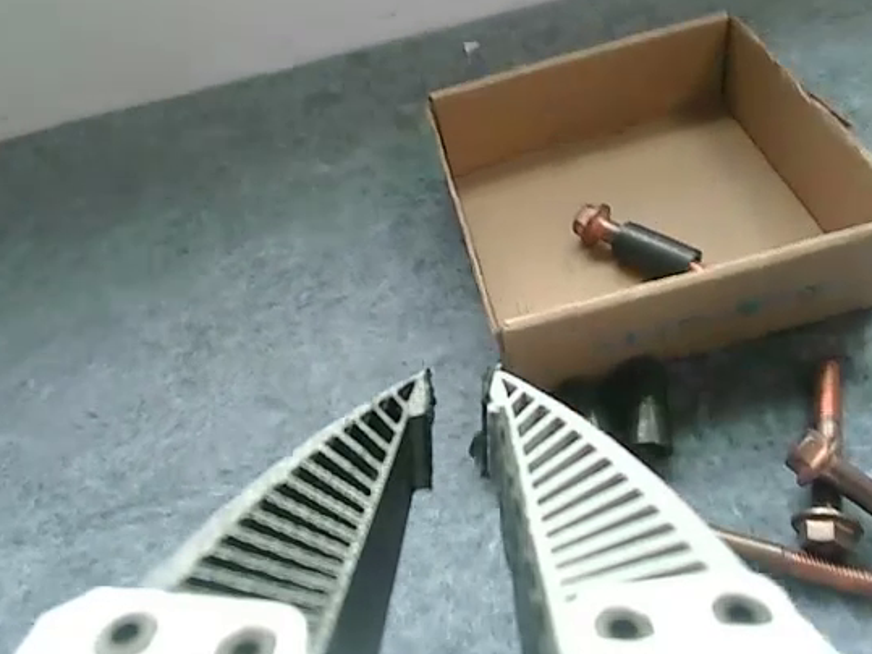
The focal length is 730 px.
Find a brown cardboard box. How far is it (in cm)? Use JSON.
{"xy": [680, 128], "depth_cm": 37.6}
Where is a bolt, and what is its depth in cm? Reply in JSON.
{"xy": [814, 460], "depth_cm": 23.2}
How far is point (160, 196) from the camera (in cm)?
41.6
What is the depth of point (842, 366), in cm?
27.5
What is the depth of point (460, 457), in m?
0.278
